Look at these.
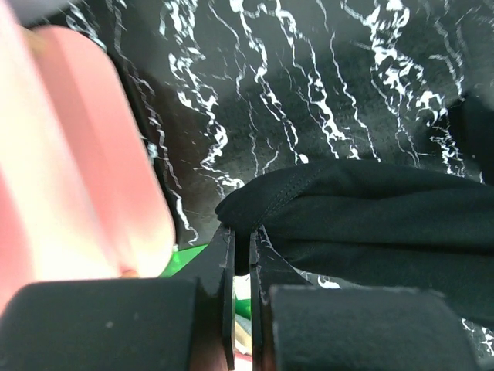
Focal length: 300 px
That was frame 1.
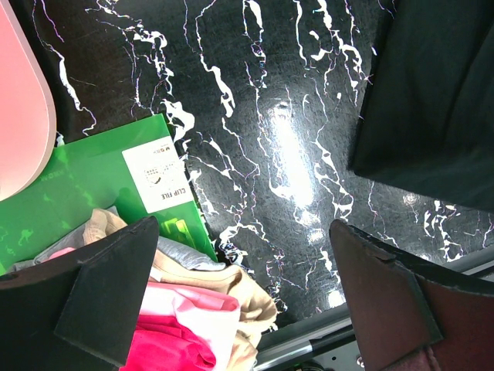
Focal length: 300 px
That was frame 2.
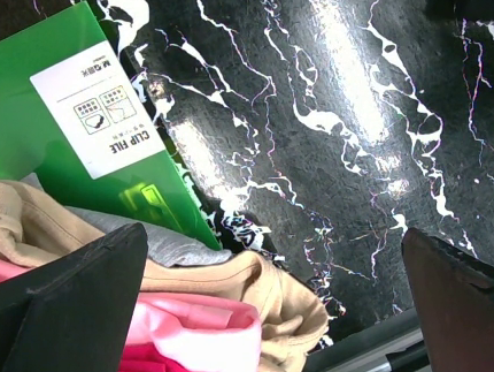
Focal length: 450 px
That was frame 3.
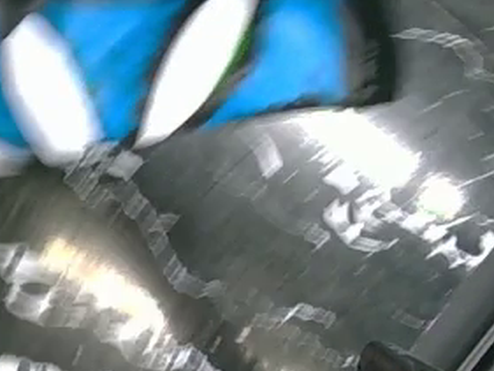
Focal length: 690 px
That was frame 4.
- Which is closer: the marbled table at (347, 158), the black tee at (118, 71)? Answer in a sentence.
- The black tee sits closer.
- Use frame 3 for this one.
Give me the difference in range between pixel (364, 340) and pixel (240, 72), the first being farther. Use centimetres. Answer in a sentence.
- Depth difference is 9.3 centimetres.
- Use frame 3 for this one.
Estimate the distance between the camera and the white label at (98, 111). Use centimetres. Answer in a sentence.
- It's roughly 27.5 centimetres from the lens.
